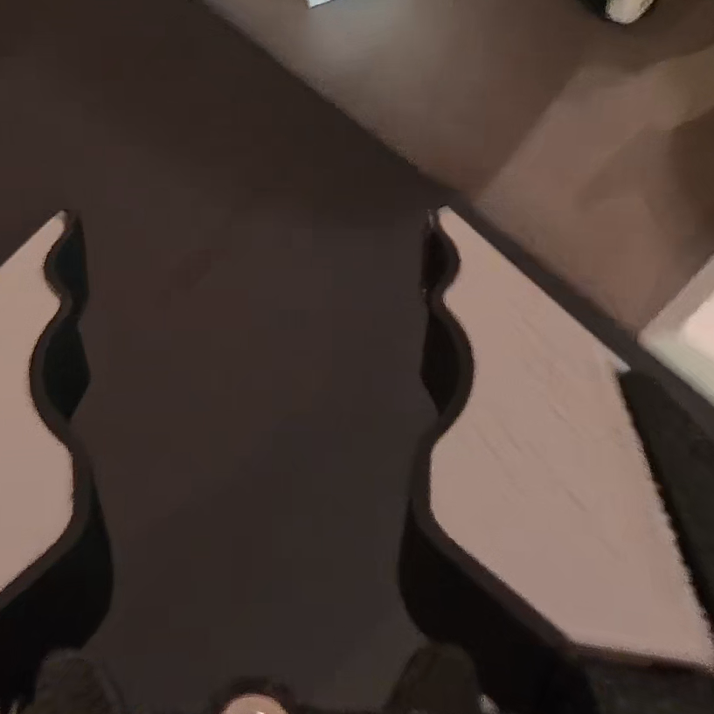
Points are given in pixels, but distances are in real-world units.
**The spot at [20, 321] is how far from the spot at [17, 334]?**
3 mm

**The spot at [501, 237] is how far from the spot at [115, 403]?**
177 mm

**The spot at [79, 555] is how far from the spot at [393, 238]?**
247 mm

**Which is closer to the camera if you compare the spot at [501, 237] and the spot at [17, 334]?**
the spot at [17, 334]

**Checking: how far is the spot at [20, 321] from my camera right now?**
95 mm

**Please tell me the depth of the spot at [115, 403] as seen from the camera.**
291 mm

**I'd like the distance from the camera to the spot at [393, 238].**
302 mm

